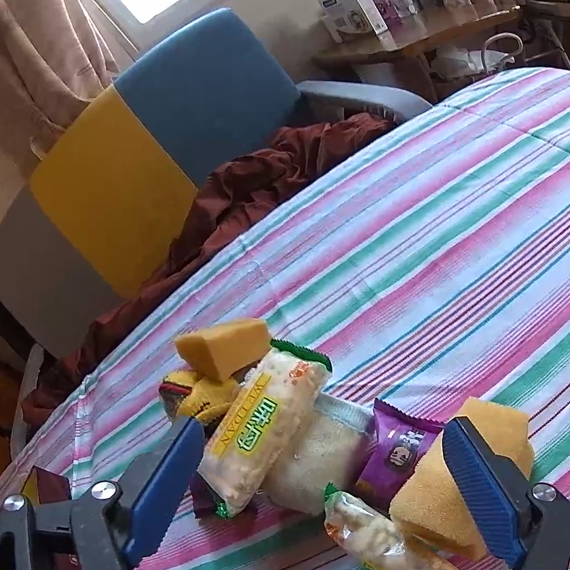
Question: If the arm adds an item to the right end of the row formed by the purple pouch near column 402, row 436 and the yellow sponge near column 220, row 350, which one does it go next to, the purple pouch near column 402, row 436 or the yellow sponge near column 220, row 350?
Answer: the purple pouch

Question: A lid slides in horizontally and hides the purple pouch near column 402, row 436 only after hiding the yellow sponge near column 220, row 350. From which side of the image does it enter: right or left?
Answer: left

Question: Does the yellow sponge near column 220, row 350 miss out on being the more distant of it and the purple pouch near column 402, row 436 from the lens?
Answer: no

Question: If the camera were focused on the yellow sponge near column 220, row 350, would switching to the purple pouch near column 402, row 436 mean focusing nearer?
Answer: yes

